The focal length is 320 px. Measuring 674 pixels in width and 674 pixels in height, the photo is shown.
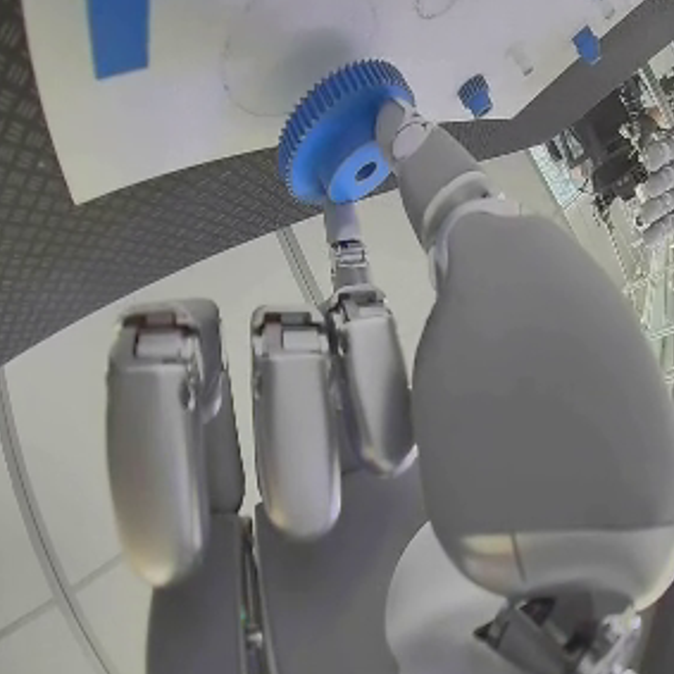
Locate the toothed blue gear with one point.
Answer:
[346, 136]

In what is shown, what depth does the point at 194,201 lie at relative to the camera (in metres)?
0.169

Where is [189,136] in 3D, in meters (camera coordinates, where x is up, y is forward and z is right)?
(0.063, 0.120, -0.065)

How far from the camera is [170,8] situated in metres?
0.067

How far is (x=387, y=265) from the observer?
3.222 ft

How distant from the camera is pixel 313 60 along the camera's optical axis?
0.373ft

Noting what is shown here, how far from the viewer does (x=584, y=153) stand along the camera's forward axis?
143.0cm

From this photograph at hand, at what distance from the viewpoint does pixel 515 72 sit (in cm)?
19.5

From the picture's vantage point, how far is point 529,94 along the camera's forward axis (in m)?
0.253

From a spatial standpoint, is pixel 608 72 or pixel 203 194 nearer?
pixel 203 194

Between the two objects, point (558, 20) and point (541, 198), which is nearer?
point (558, 20)

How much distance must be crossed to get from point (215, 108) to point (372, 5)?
70 mm

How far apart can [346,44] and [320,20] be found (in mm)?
21

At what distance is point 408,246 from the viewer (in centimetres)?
100.5

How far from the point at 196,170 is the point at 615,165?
7.025ft

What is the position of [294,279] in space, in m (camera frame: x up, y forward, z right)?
(0.123, 0.892, -0.120)

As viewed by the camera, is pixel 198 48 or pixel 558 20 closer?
pixel 198 48

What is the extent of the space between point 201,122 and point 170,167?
26mm
